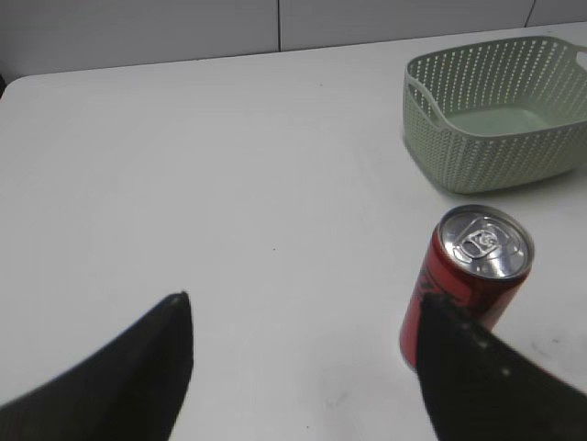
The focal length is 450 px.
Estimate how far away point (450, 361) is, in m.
0.097
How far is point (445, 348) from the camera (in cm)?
10.0
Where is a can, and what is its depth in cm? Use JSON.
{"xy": [480, 254], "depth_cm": 25.4}
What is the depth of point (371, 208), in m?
0.474
